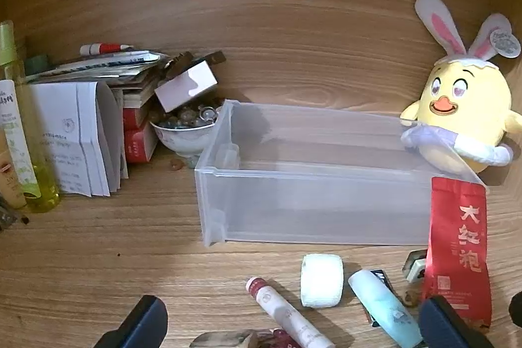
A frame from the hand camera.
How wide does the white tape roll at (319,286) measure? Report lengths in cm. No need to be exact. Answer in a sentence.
Width-wise, the white tape roll at (319,286) comes in at 3 cm.

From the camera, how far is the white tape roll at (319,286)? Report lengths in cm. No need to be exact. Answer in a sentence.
The white tape roll at (319,286) sits 20 cm from the camera.

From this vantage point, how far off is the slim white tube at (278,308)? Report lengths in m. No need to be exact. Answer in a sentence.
The slim white tube at (278,308) appears at a camera distance of 0.19 m.

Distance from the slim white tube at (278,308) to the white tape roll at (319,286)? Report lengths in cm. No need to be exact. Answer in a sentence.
The vector from the white tape roll at (319,286) to the slim white tube at (278,308) has a length of 3 cm.

